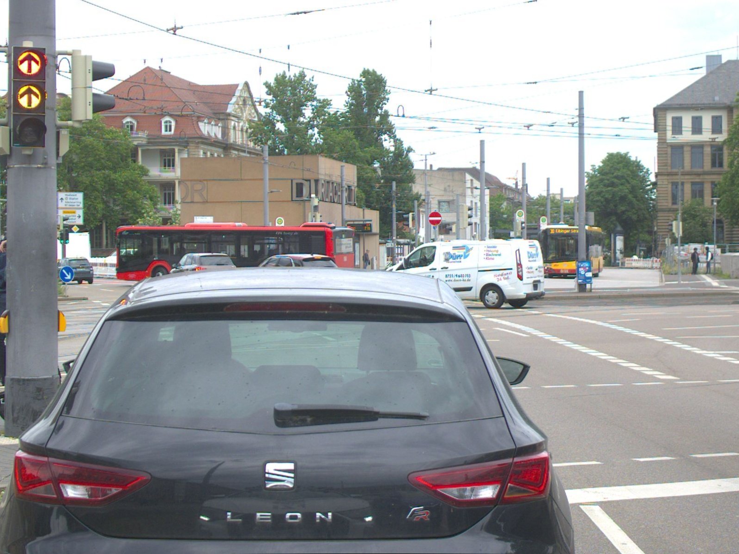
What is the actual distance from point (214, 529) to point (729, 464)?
841cm

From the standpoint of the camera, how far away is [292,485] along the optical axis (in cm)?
422

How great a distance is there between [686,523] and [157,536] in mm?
5564

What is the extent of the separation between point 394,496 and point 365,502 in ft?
0.26

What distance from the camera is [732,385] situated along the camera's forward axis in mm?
19717

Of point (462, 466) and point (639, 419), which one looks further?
point (639, 419)

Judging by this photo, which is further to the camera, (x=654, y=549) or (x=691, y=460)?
(x=691, y=460)

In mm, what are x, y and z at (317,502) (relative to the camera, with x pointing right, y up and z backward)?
(-139, -593, -4185)

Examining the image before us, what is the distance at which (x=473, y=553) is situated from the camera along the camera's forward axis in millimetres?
4304

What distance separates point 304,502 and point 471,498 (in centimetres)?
45

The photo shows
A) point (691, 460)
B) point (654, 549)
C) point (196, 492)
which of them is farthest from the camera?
point (691, 460)

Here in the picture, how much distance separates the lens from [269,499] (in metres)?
4.13

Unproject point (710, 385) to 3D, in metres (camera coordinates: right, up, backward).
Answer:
(4.26, -1.34, -19.75)

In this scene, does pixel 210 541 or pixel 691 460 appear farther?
pixel 691 460

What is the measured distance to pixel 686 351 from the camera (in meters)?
25.9

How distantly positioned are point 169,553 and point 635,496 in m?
6.47

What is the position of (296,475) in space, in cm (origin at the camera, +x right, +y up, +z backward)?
(-19, -52, -418)

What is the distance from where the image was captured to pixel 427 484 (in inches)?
166

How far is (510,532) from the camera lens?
429 cm

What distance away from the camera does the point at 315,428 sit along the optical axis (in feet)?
14.2

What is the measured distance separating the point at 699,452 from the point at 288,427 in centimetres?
903

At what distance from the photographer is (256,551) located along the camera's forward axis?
4176 millimetres

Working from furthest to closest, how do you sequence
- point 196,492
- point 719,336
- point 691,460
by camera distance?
point 719,336
point 691,460
point 196,492
